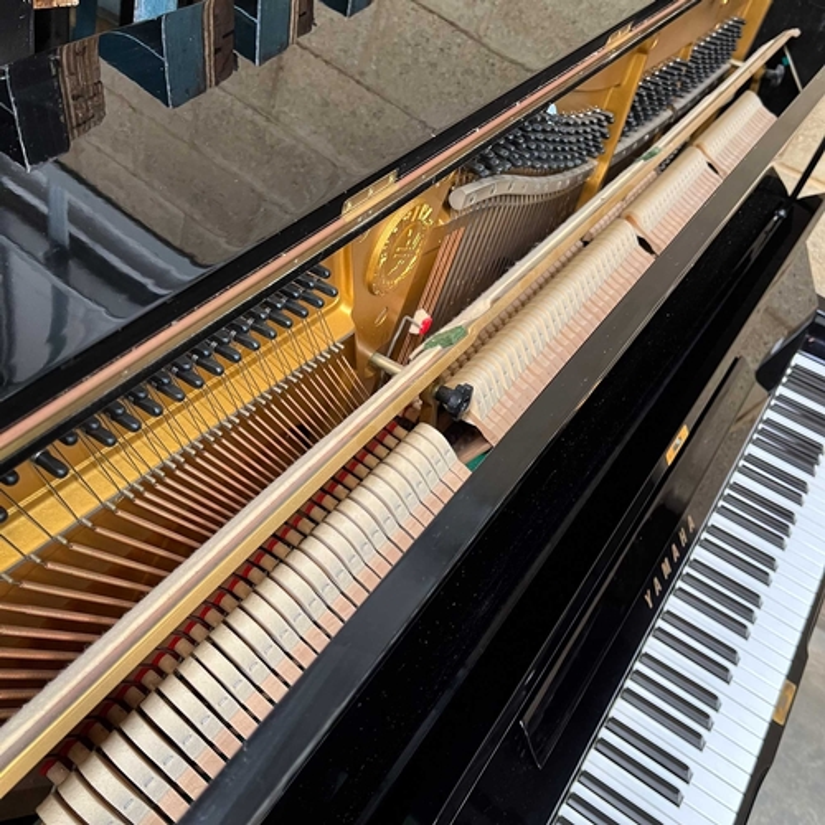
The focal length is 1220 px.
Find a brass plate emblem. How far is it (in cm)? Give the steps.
Location: (398, 249)
Endpoints: (373, 294), (426, 205)
Apparent size = sqrt((426 - 373)^2 + (294 - 205)^2) = 104 px
True size: about 8.5 cm
Depth = focal length * true size / apparent size = 1220 * 8.5 / 104 = 99.7 cm
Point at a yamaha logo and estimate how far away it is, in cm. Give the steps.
Location: (670, 561)
Endpoints: (649, 606), (692, 517)
Apparent size = sqrt((692 - 649)^2 + (606 - 517)^2) = 99 px
True size: about 9.2 cm
Depth = focal length * true size / apparent size = 1220 * 9.2 / 99 = 113.4 cm
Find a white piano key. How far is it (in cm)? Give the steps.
Location: (708, 756)
Endpoints: (612, 710), (751, 773)
Apparent size = sqrt((751 - 612)^2 + (773 - 710)^2) = 153 px
True size: about 13.7 cm
Depth = focal length * true size / apparent size = 1220 * 13.7 / 153 = 109.2 cm
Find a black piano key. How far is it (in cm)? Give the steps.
Location: (641, 771)
Endpoints: (596, 743), (682, 799)
Apparent size = sqrt((682 - 596)^2 + (799 - 743)^2) = 103 px
True size: about 9.0 cm
Depth = focal length * true size / apparent size = 1220 * 9.0 / 103 = 106.6 cm
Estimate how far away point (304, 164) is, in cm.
83.1
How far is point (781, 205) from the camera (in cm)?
146.5
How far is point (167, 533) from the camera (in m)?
0.849
